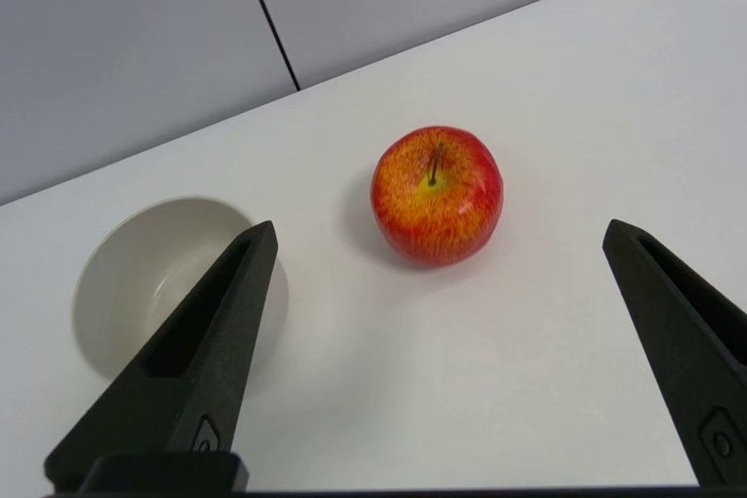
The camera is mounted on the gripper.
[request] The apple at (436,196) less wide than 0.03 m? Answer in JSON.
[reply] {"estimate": false}
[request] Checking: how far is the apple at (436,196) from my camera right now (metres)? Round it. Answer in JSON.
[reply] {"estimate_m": 0.24}
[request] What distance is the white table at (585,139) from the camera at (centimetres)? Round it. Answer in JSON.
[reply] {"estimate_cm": 33}
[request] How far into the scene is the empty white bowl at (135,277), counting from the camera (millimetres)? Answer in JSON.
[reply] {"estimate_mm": 279}
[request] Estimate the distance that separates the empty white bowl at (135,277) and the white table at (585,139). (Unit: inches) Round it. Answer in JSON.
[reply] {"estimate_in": 13}
